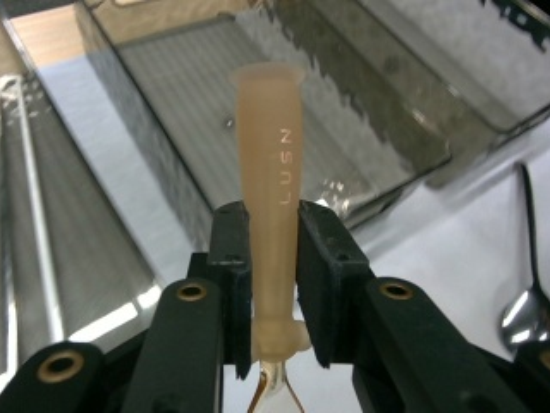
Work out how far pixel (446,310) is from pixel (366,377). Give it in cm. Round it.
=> 23
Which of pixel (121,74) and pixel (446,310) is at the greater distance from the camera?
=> pixel (446,310)
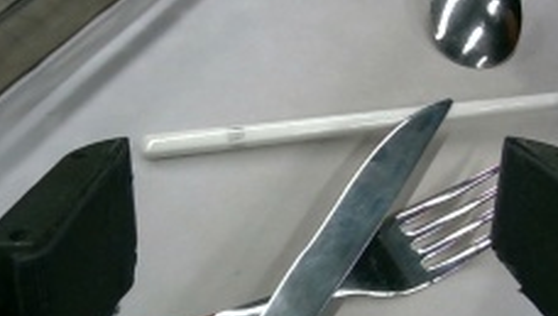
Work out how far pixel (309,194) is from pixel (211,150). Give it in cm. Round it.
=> 4
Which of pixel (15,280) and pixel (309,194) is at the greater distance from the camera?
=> pixel (309,194)
